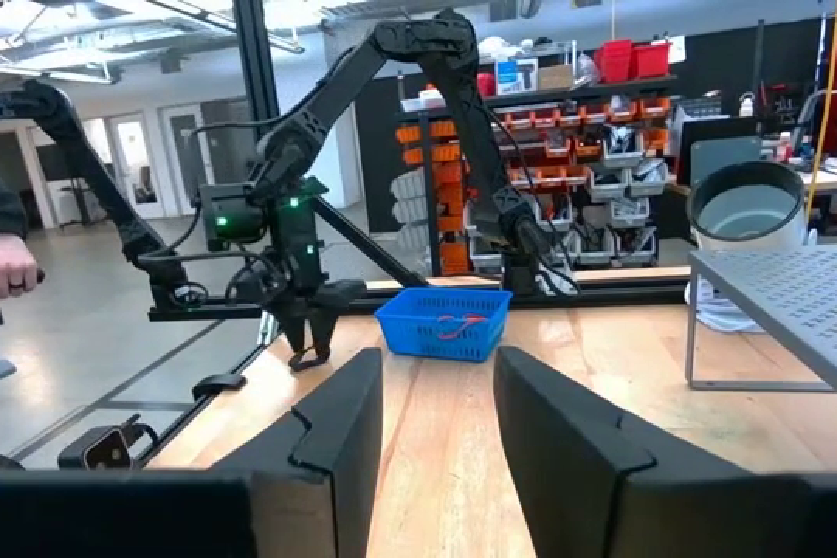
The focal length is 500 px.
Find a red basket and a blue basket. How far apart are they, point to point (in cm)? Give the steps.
Red basket: at (611, 59), depth ≈ 205.9 cm
Blue basket: at (442, 334), depth ≈ 59.9 cm
Difference in the image plane ≈ 130.4 cm
Depth difference = 205.9 - 59.9 = 146.0 cm
Distance = √(difference in the image plane² + depth difference²) = √(130.4² + 146.0²) = 195.8 cm
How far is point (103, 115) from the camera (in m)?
4.68
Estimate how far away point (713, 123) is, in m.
2.02
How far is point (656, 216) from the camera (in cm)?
231.7
